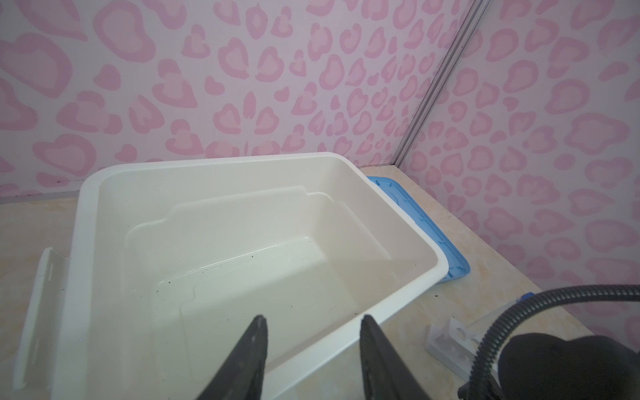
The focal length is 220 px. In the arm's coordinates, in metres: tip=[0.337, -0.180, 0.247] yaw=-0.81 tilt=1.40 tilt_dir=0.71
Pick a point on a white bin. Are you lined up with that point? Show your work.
White bin: at (207, 243)
Spot straight below the gripper: (280, 384)
Error right in the picture ≈ -0.104 m
Error up in the picture ≈ 0.186 m
Picture right, in the arm's axes = (cos(yaw), sin(yaw)) = (cos(-0.81), sin(-0.81)) = (0.689, -0.724)
Picture up, in the arm's axes = (-sin(yaw), cos(yaw)) = (0.724, 0.689)
Move = error right · picture right + error up · picture up = -0.104 · (0.689, -0.724) + 0.186 · (0.724, 0.689) = (0.063, 0.203) m
New position = tip + move = (0.337, -0.180) + (0.063, 0.203) = (0.400, 0.023) m
Distance to move = √(0.063² + 0.203²) = 0.213 m
Lined up (within 0.02 m)? 0.213 ≥ 0.02, so no
